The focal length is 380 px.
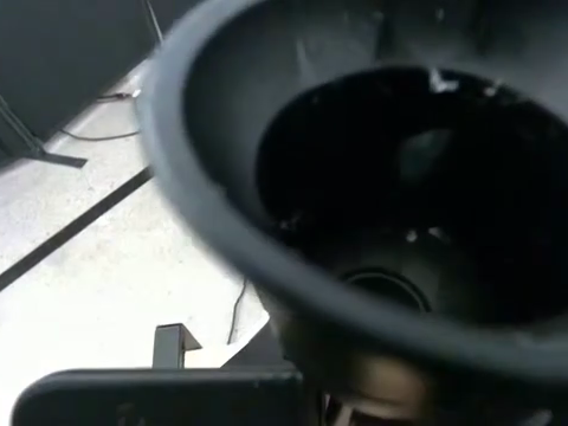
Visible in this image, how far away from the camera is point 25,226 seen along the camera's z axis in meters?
1.568

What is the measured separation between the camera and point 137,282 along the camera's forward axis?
1346 millimetres

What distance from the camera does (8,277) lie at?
56.15 inches

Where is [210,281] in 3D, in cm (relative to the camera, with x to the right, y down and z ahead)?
(-25.3, 23.4, 131.2)

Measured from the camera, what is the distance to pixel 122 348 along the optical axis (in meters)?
1.210

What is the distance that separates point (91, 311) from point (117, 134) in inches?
35.63

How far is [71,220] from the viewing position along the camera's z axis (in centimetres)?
155.4

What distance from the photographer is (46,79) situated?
172.8 cm

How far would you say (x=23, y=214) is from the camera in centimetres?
160.5

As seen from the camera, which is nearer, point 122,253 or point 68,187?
point 122,253

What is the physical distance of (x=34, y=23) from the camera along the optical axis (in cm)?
159.2

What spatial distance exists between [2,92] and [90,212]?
0.631 metres

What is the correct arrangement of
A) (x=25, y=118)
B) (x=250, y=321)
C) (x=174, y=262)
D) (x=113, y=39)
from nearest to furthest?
1. (x=250, y=321)
2. (x=174, y=262)
3. (x=25, y=118)
4. (x=113, y=39)

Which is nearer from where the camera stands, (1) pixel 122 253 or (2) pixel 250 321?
(2) pixel 250 321

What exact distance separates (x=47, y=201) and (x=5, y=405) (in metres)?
0.810

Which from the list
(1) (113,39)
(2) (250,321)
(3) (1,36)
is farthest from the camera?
(1) (113,39)

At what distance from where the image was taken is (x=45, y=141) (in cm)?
183.4

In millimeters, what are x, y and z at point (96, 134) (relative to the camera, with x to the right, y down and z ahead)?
(-907, -380, 1859)

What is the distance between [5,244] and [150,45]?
1268 millimetres

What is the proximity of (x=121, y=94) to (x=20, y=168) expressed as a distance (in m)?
0.608

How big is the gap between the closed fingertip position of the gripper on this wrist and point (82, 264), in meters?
1.525

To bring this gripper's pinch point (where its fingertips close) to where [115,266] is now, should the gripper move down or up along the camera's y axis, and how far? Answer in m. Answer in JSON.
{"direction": "down", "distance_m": 0.176}

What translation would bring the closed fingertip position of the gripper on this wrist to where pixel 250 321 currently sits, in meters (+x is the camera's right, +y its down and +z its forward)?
(-0.119, 0.323, 1.102)

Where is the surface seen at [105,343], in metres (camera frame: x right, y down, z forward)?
(-0.573, 0.421, 1.228)

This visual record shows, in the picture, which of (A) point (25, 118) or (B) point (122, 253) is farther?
(A) point (25, 118)

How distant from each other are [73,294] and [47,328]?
13.3 cm
